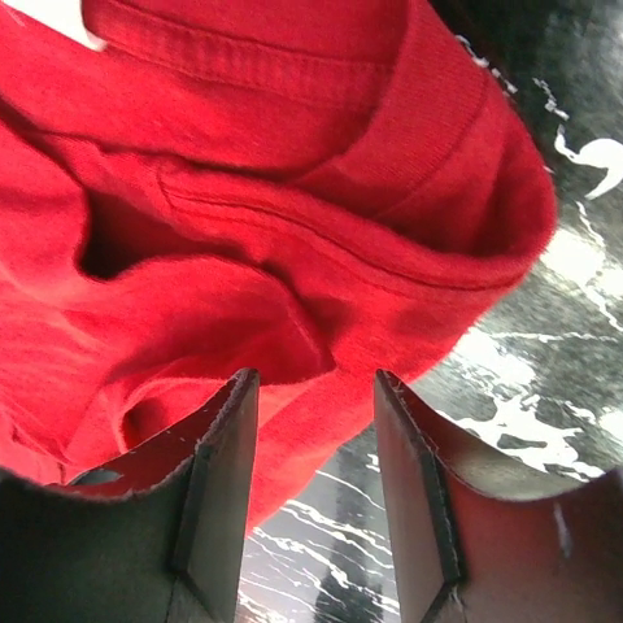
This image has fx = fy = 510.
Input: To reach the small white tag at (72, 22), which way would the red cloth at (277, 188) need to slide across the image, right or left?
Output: left
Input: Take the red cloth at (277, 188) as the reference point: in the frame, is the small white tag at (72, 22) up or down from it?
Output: up
